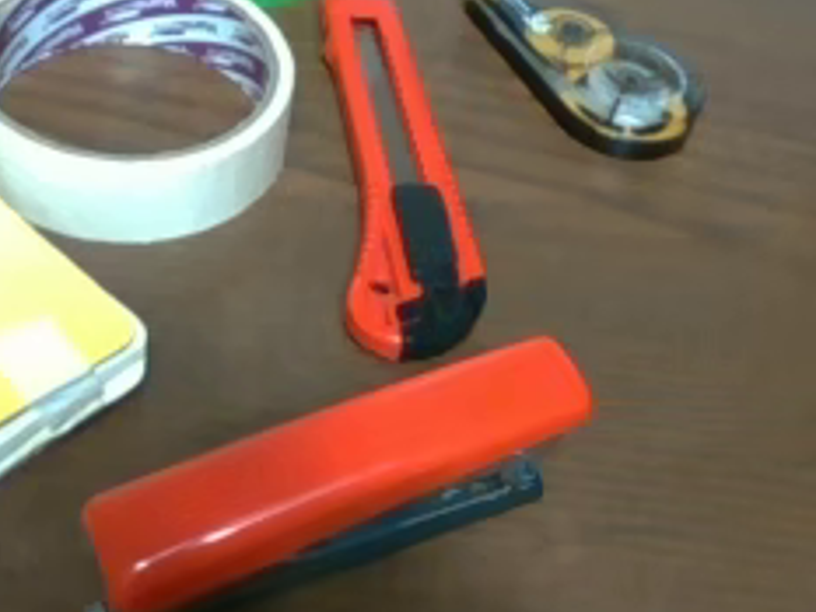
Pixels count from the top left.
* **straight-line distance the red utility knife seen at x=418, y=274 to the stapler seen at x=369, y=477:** 67 mm
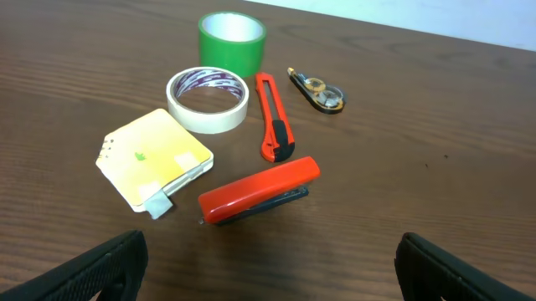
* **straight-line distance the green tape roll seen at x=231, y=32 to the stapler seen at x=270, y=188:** 239 mm
